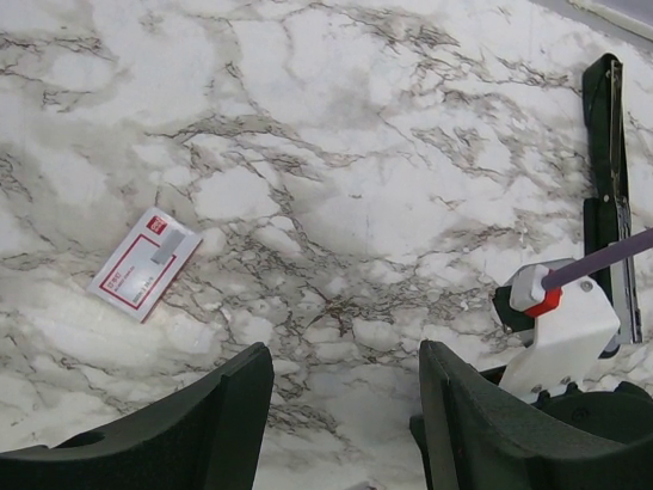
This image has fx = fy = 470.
true width of the small box at (156, 247):
3.9 cm.
length estimate for the small box at (156, 247):
6.6 cm.
distance from the small box at (156, 247) to the marble at (369, 158):
17.5 cm.
lens-to-small box at (156, 247) distance:
30.5 cm.
camera-to-marble at (369, 158) distance:
37.5 cm.
